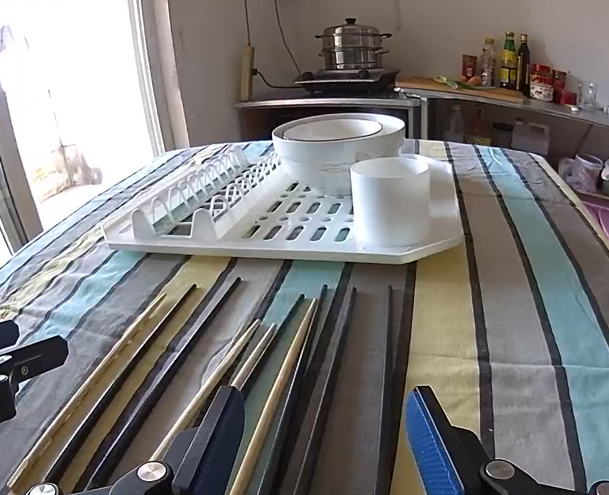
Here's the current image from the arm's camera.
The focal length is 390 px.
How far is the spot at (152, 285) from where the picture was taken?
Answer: 12.8 inches
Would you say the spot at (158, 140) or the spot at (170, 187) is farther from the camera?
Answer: the spot at (158, 140)
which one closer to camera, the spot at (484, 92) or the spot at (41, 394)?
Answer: the spot at (41, 394)
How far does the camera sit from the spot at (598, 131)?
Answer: 48.8 inches
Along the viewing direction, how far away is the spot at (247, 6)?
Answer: 55.2 inches
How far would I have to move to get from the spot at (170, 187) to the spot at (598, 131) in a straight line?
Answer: 64.6 inches
